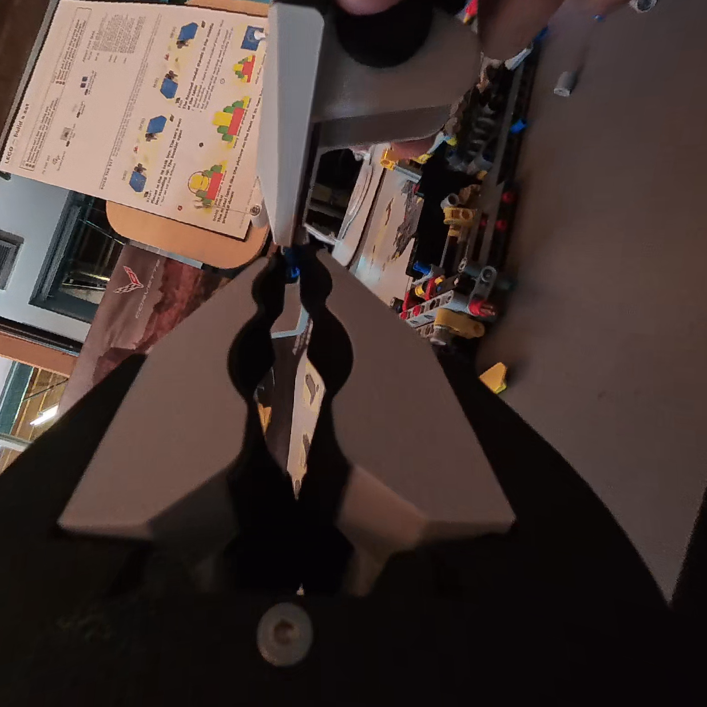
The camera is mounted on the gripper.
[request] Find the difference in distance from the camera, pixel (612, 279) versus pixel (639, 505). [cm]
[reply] 3.2cm
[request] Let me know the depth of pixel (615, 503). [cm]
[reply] 14.4cm
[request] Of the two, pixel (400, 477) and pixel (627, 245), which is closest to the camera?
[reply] pixel (400, 477)
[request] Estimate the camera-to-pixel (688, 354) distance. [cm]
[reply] 13.7cm
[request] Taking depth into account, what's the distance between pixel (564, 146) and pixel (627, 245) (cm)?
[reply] 7.9cm
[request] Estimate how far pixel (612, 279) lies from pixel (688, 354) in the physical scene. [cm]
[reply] 4.2cm
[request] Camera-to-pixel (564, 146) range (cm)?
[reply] 22.0cm
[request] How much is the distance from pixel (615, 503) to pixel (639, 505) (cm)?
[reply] 0.7cm
